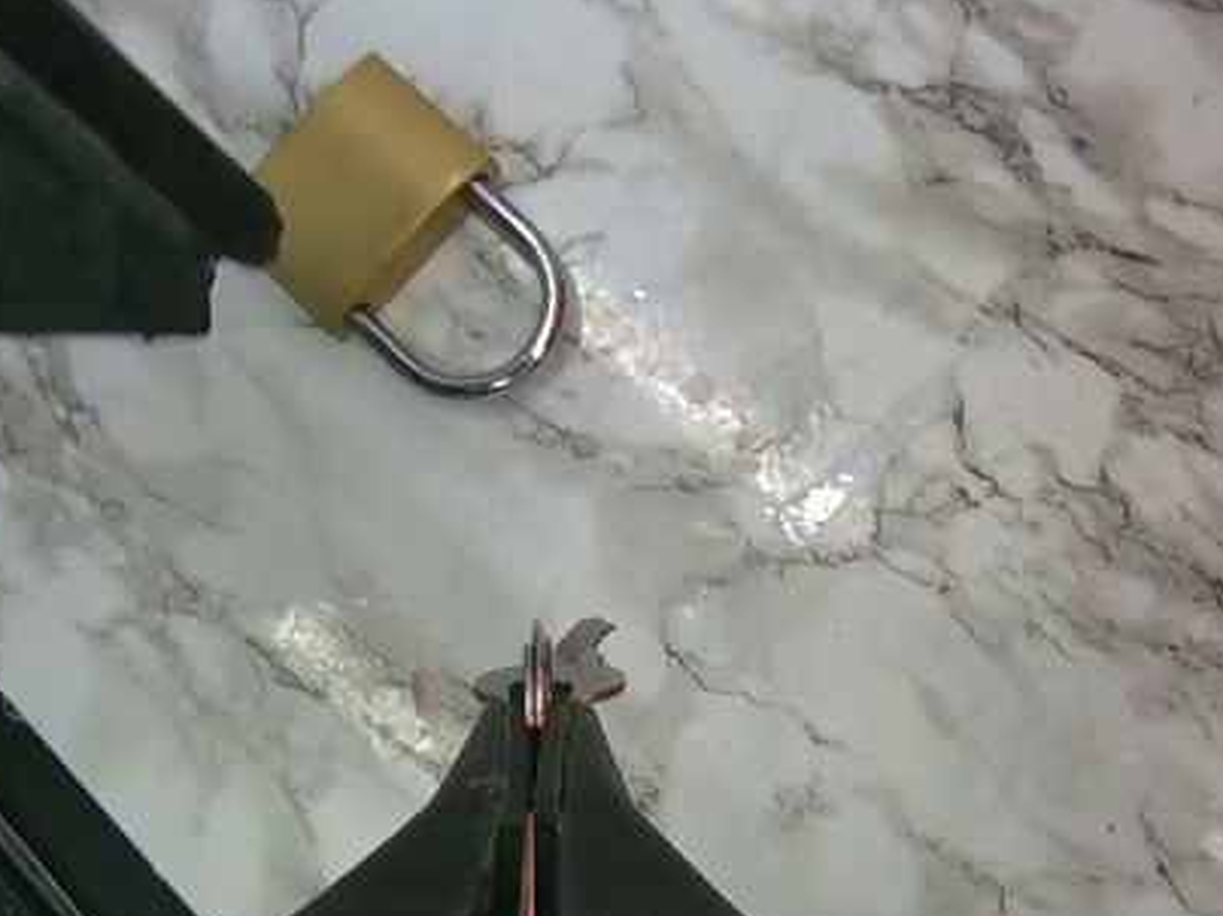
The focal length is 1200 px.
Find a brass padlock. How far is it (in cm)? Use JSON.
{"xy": [374, 177], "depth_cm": 32.6}
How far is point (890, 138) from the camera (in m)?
0.32
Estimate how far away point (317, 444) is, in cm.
34.2
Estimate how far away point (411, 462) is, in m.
0.34
